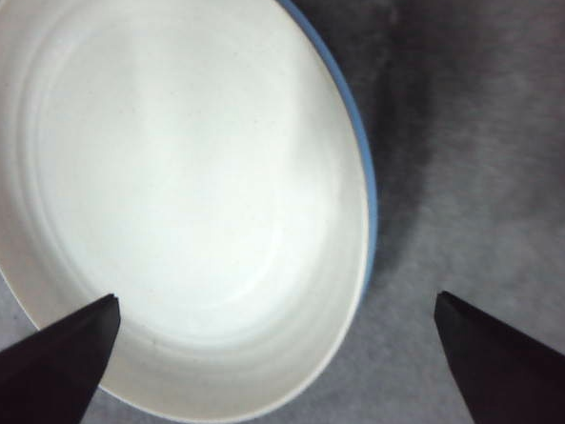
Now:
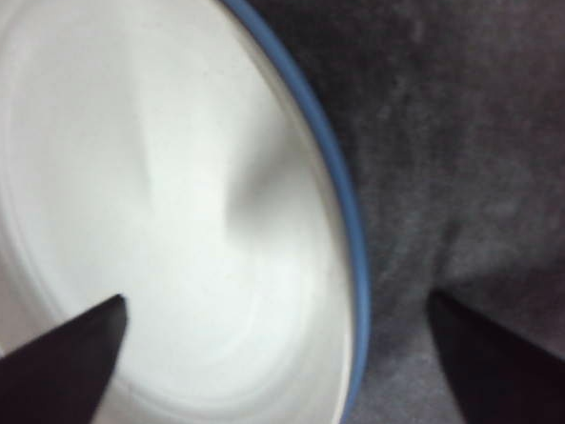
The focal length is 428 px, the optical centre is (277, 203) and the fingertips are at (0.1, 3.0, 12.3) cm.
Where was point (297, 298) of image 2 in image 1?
[311, 226]
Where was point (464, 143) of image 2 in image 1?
[431, 92]
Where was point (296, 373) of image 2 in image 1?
[313, 288]
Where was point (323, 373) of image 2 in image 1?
[338, 281]
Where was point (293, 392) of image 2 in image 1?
[311, 306]
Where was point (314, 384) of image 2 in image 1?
[330, 292]
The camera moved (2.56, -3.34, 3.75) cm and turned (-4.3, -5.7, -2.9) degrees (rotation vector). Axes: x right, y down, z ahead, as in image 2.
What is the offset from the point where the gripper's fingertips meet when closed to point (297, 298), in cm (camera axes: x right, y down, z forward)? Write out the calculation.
Match in image 1: (311, 226)
Lens distortion: small
Corrected for the turn = (311, 226) rotated by (4.3, 5.7, 2.9) degrees = (354, 197)
Shift in y = 197 - 298 = -101 px
Pixels from centre = 197 - 203 = -6 px
Depth = (focal length · move down - pixels from centre · move ahead) / shift = (428 · (-3.34) - (-6) · 3.75) / (-101) = (-1429.52 - (-22.5)) / (-101) = -1407.02 / (-101) = 13.9 cm
Right of the camera = (x - centre x) · depth / focal length = (297 - 277) · 13.9 / 428 = 0.6 cm
Down from the camera = (y - centre y) · depth / focal length = (298 - 203) · 13.9 / 428 = 3.1 cm
From the fingertips = (right, down, depth) - fingertips = (0.6, 3.1, 13.9) - (0.1, 3.0, 12.3) = (0.5, 0.1, 1.6) cm
Between the fingers? no
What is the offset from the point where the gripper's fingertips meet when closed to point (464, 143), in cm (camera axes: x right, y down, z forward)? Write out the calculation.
Match in image 1: (431, 92)
Lens distortion: small
Corrected for the turn = (431, 92) rotated by (4.3, 5.7, 2.9) degrees = (492, 61)
Shift in y = 61 - 143 = -82 px
Pixels from centre = 61 - 203 = -142 px
Depth = (focal length · move down - pixels from centre · move ahead) / shift = (428 · (-3.34) - (-142) · 3.75) / (-82) = (-1429.52 - (-532.5)) / (-82) = -897.02 / (-82) = 10.9 cm
Right of the camera = (x - centre x) · depth / focal length = (464 - 277) · 10.9 / 428 = 4.8 cm
Down from the camera = (y - centre y) · depth / focal length = (143 - 203) · 10.9 / 428 = -1.5 cm
From the fingertips = (right, down, depth) - fingertips = (4.8, -1.5, 10.9) - (0.1, 3.0, 12.3) = (4.7, -4.5, -1.4) cm
Between the fingers? no
